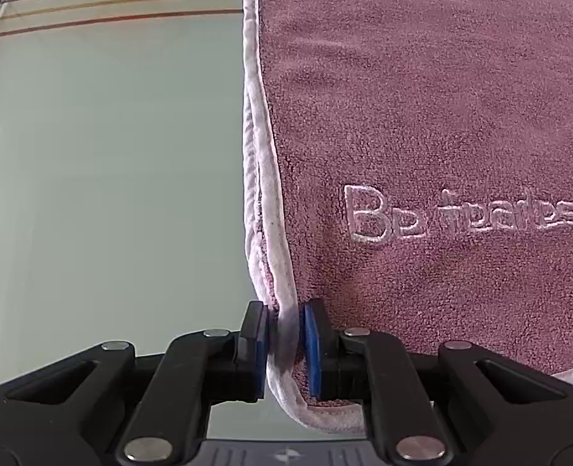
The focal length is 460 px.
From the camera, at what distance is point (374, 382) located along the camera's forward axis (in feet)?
0.28

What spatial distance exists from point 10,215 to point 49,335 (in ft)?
0.21

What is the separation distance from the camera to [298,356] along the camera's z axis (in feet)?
0.48

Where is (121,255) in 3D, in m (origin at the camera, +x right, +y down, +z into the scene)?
(-0.068, 0.010, 0.184)

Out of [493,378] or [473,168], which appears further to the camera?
[473,168]

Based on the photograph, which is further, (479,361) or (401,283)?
(401,283)

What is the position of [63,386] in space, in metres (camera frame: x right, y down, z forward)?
(-0.042, 0.030, 0.079)

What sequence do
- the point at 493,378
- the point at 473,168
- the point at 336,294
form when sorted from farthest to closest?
the point at 473,168 → the point at 336,294 → the point at 493,378

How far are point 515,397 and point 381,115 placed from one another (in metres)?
0.16

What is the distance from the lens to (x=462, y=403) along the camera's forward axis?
7.8 centimetres

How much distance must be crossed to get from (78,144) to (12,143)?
4.0cm

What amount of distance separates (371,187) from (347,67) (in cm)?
7.0

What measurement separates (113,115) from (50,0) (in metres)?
0.13

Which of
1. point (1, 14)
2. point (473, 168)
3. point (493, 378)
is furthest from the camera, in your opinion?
point (1, 14)

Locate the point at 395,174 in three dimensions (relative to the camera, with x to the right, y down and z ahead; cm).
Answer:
(4.7, -2.5, 19.5)

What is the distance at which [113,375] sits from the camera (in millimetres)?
81

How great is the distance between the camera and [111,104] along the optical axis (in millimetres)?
220

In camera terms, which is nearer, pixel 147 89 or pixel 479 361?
pixel 479 361

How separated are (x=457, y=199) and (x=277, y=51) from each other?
114mm

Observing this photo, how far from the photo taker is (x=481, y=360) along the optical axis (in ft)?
0.29

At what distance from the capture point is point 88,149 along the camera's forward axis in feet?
0.68

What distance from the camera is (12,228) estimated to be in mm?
186

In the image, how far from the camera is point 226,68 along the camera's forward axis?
9.24 inches
